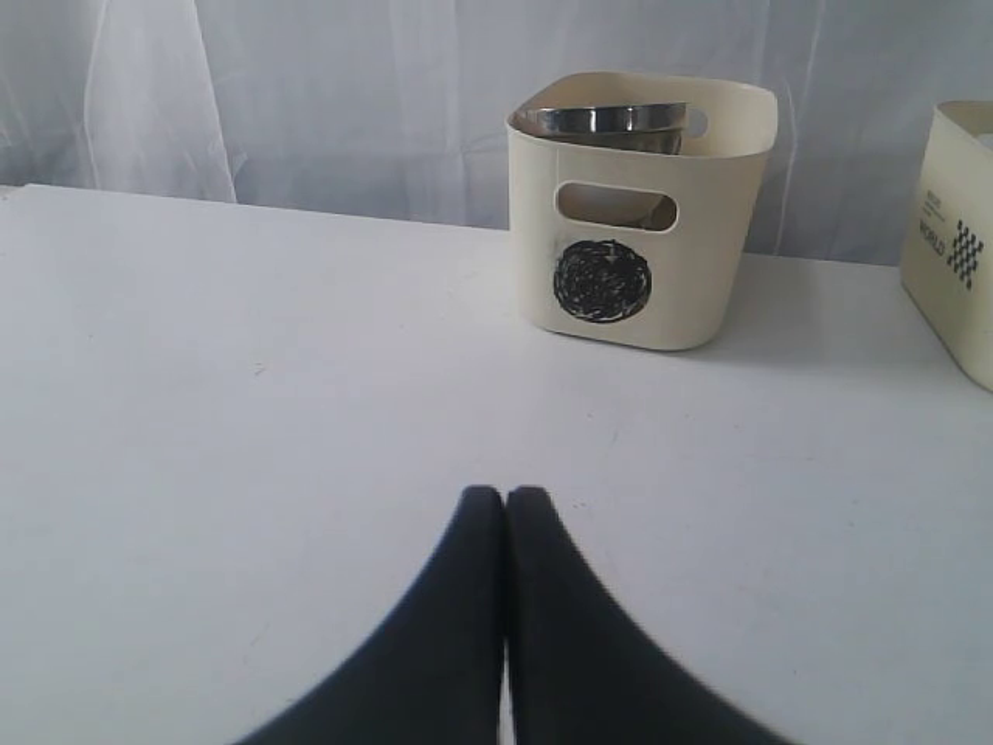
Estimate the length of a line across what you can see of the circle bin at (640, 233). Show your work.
True size ≈ 15.7 cm
Opposite edges: (508, 200), (750, 220)
Size in the image = sqrt((750 - 508)^2 + (220 - 200)^2) = 243 px
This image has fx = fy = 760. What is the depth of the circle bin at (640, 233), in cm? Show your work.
Distance = focal length * true size / size in the image = 760 * 15.7 / 243 = 49.1 cm
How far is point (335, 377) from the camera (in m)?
0.497
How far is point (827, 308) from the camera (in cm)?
61.3
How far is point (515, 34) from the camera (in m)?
0.711
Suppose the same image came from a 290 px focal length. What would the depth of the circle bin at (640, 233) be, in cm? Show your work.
Distance = focal length * true size / size in the image = 290 * 15.7 / 243 = 18.7 cm
